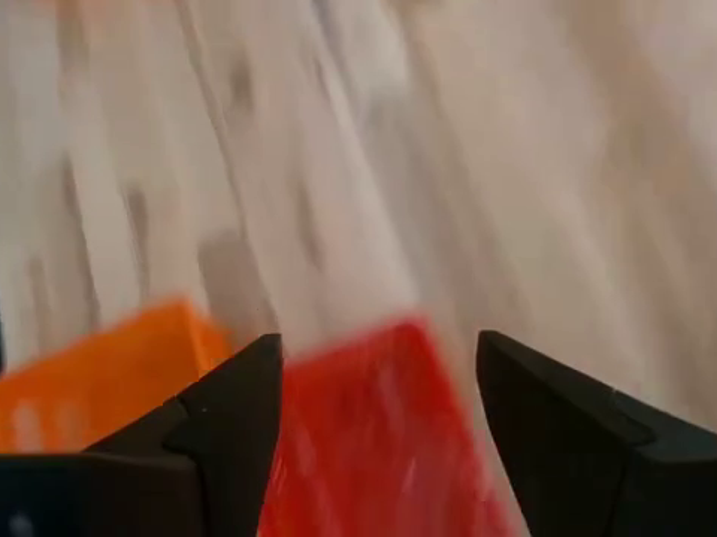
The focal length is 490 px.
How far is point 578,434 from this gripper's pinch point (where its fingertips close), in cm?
4.7

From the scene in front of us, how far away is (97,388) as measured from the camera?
0.879 ft

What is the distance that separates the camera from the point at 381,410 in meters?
0.28

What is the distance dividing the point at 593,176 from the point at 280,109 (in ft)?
0.62

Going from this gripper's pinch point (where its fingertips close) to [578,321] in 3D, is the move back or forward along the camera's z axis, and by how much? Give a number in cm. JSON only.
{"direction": "forward", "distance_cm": 14.2}

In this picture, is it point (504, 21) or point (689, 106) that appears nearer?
point (689, 106)

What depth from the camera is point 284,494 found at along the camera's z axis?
28.4cm

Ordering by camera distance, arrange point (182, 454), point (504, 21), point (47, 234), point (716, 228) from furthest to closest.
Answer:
point (47, 234), point (504, 21), point (716, 228), point (182, 454)

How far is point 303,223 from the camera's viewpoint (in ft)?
0.99

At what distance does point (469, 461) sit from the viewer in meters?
0.26

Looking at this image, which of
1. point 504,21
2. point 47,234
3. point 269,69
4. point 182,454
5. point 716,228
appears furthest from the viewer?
point 47,234

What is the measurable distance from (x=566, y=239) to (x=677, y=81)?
0.10 meters

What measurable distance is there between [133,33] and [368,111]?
19.9 centimetres

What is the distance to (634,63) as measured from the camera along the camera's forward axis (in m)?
0.26

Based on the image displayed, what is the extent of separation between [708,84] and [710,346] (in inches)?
5.06

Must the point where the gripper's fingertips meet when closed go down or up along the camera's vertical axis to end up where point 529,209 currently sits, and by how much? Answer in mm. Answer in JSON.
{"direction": "up", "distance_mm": 50}

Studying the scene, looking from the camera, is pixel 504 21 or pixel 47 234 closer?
pixel 504 21

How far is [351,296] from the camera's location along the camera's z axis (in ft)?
0.94

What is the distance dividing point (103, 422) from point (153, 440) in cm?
24.2

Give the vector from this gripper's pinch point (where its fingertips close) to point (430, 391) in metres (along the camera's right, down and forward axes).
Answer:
(0.033, 0.049, 0.160)

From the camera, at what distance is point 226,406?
7.1 cm

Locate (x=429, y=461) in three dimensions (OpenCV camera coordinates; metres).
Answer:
(0.038, 0.105, 0.266)

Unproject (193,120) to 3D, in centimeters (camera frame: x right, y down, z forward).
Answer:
(-11.4, -10.2, 33.1)

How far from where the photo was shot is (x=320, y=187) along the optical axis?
0.30 meters

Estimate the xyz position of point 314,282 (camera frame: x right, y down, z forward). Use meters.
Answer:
(-0.027, 0.009, 0.295)

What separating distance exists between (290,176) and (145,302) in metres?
0.13

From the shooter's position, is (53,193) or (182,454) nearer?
(182,454)
